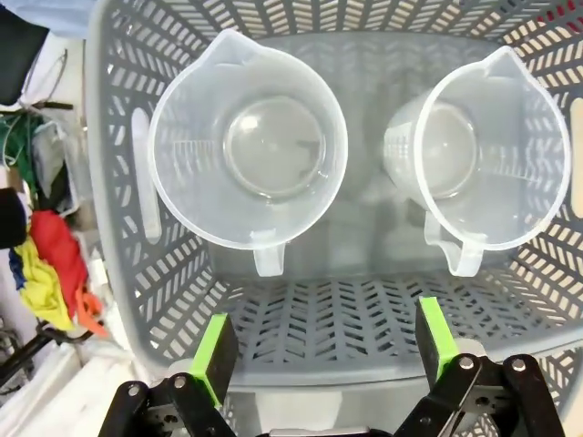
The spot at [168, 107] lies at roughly 0.146 metres from the camera.
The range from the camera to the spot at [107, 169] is 0.149 metres.
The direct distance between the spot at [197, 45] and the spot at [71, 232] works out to 1.227 metres.
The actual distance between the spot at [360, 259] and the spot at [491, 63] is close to 0.184 metres.
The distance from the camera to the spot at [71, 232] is 1.125 metres.
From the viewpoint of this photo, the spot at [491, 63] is 0.127 metres away.
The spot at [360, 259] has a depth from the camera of 0.272 metres.
